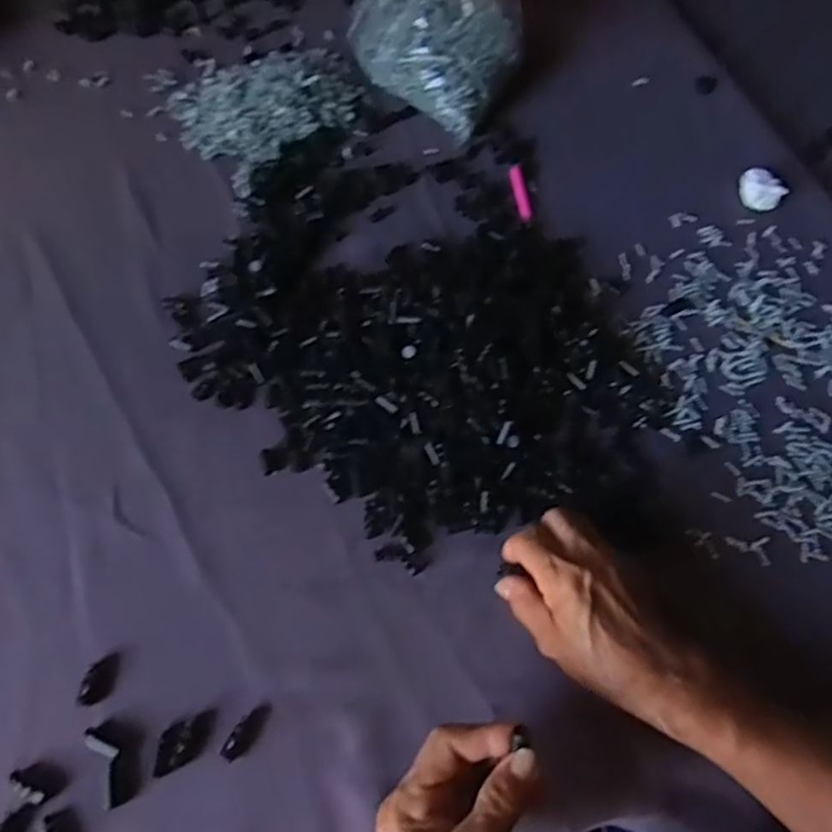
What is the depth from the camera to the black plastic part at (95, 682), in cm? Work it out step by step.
Edges: (109, 653), (87, 706)
Actual size across the line of sight: about 3.4 cm
Size in the image = sqrt((109 - 87)^2 + (706 - 653)^2) = 57 px
Focal length: about 670 px
Depth = focal length * actual size / size in the image = 670 * 3.4 / 57 = 40.0 cm
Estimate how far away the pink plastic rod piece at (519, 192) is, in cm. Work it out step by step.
Edges: (514, 164), (527, 221)
Actual size across the line of sight: about 5.5 cm
Size in the image = sqrt((527 - 514)^2 + (221 - 164)^2) = 58 px
Depth = focal length * actual size / size in the image = 670 * 5.5 / 58 = 63.5 cm
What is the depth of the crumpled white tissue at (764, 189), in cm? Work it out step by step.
Edges: (738, 189), (789, 189)
Actual size across the line of sight: about 4.9 cm
Size in the image = 789 - 738 = 51 px
Depth = focal length * actual size / size in the image = 670 * 4.9 / 51 = 64.4 cm
